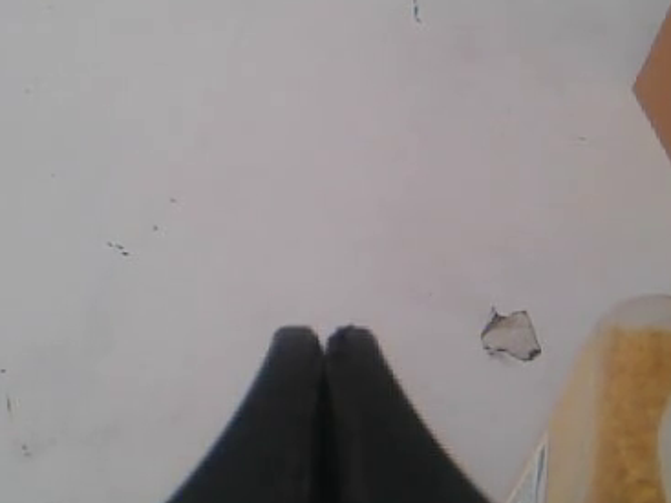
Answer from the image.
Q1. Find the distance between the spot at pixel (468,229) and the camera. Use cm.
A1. Approximately 35.7cm

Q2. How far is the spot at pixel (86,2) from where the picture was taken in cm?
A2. Approximately 42.7cm

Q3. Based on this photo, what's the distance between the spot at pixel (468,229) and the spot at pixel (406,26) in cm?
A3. Approximately 14.4cm

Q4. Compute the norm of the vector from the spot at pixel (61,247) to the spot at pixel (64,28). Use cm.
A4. Approximately 13.9cm

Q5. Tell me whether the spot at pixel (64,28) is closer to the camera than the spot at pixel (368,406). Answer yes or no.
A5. No

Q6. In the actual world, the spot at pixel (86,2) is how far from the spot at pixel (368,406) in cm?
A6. Approximately 38.0cm

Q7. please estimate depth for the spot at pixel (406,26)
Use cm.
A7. Approximately 45.3cm

